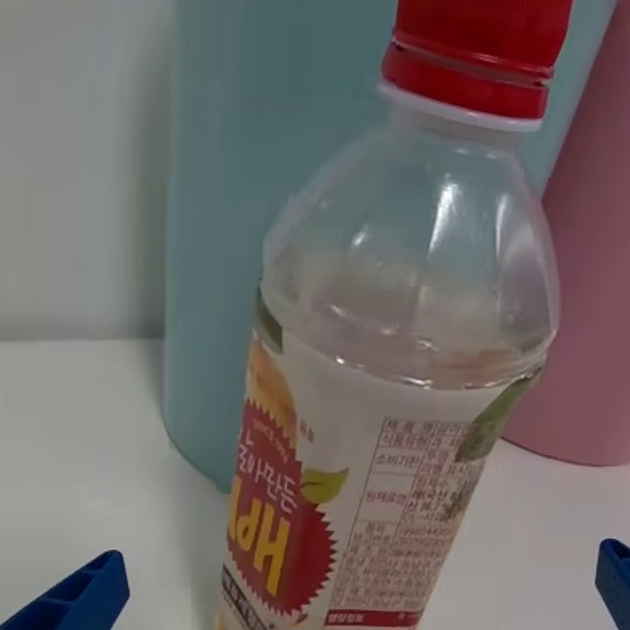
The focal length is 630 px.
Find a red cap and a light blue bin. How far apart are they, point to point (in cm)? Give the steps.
Red cap: at (473, 32), depth ≈ 10.3 cm
Light blue bin: at (286, 18), depth ≈ 18.0 cm
Difference across the image ≈ 6.3 cm
Depth difference = 18.0 − 10.3 = 7.7 cm
Total distance = √(difference across the image² + depth difference²) = √(6.3² + 7.7²) = 9.9 cm
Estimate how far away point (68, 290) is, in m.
0.343
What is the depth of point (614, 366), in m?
0.326
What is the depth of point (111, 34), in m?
0.284
